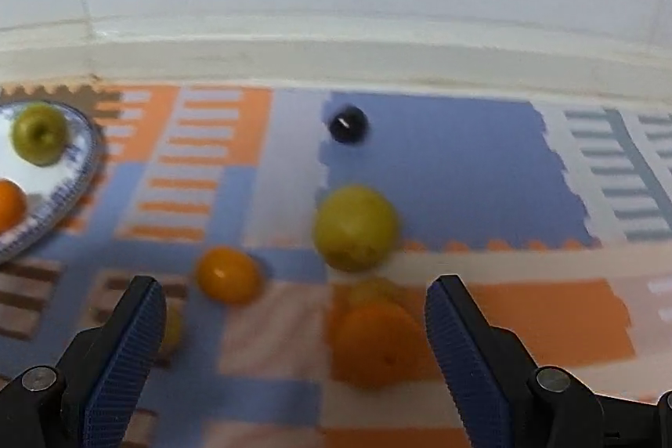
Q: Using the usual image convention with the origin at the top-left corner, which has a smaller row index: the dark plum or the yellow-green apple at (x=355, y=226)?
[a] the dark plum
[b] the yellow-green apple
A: a
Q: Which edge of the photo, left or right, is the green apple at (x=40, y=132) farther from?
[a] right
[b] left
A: a
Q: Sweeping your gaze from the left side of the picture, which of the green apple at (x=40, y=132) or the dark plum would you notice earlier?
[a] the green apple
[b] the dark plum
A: a
